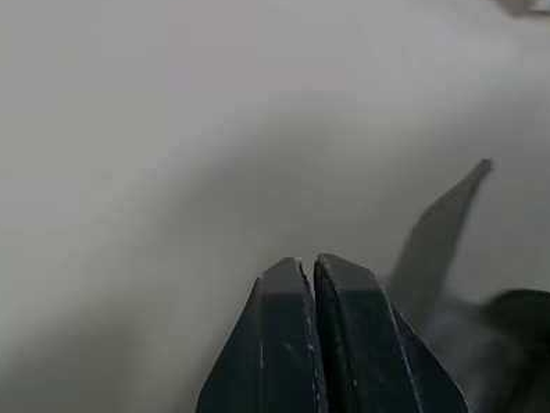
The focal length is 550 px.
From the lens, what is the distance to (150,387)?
130mm

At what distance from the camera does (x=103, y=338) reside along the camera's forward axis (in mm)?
135

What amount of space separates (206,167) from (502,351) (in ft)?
0.339

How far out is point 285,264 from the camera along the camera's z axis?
90 mm

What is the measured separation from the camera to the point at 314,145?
18.9cm

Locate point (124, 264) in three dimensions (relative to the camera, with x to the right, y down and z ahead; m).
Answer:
(-0.041, 0.016, 0.148)

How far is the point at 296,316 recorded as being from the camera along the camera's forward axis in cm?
7.2

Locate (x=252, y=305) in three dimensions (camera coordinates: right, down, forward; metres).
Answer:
(-0.003, 0.014, 0.076)

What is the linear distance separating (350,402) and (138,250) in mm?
102

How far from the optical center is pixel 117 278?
14.5 centimetres

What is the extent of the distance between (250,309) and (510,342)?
11.2 centimetres

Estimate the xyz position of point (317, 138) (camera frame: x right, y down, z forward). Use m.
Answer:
(0.014, -0.023, 0.191)

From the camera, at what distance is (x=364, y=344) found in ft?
0.219

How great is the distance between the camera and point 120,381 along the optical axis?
0.130 metres

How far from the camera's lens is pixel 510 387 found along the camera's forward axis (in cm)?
15.2
